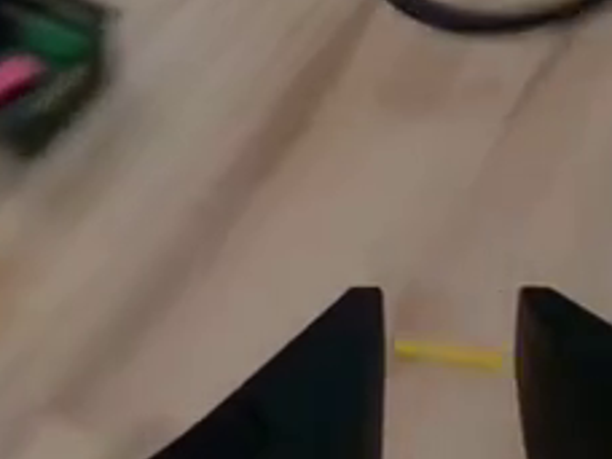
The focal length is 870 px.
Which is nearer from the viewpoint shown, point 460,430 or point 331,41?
point 460,430

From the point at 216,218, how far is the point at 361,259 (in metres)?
0.093

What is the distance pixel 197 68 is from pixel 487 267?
0.792 feet

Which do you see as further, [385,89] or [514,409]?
[385,89]

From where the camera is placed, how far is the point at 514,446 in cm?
44.8

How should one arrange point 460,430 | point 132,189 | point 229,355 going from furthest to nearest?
point 132,189, point 229,355, point 460,430

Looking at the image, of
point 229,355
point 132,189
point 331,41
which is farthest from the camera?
point 331,41

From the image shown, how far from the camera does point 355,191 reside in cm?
53.3

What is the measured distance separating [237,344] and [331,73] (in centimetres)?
19.8

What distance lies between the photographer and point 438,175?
53.4cm

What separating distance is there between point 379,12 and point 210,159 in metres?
0.163

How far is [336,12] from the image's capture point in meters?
0.609

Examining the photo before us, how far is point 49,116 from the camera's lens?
564 millimetres

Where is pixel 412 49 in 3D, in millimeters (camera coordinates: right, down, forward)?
(73, -123, 585)

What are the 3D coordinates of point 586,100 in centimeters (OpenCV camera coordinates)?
(18.3, -8.4, 55.1)

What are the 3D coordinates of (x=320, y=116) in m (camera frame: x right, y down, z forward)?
(0.010, -0.074, 0.564)

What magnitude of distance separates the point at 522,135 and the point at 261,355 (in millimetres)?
213

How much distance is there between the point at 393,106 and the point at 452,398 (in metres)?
0.199

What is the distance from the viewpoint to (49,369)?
49.7cm

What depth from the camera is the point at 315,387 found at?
7.7 cm

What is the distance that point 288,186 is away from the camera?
0.540m

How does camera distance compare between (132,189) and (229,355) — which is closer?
(229,355)

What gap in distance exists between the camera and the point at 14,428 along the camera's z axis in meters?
0.482
